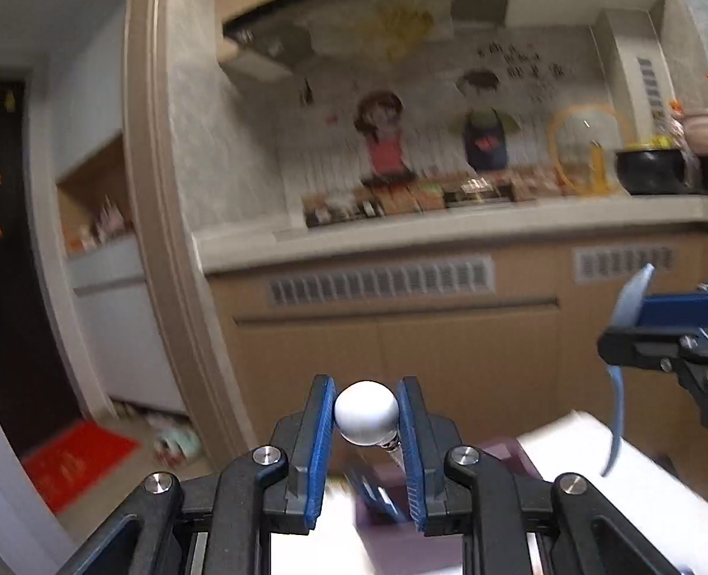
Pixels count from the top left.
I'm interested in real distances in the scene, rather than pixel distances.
distance from the spot at (417, 43) to the spot at (562, 207)? A rough figure will do.
Approx. 80 cm
Checking: how far is the spot at (417, 43) from my camera right now? A rough figure will do.
Approx. 103 cm
Which one is closer up, the spot at (351, 206) or the spot at (385, 555)?
The spot at (385, 555)
Report the depth value at the spot at (74, 395). A rough figure will do.
Approx. 169 cm
Distance of the spot at (562, 207) from the lens? A rough figure will do.
Approx. 66 cm
Estimate the true distance between the spot at (385, 555) and the spot at (613, 220). A rough figure will do.
Approx. 75 cm
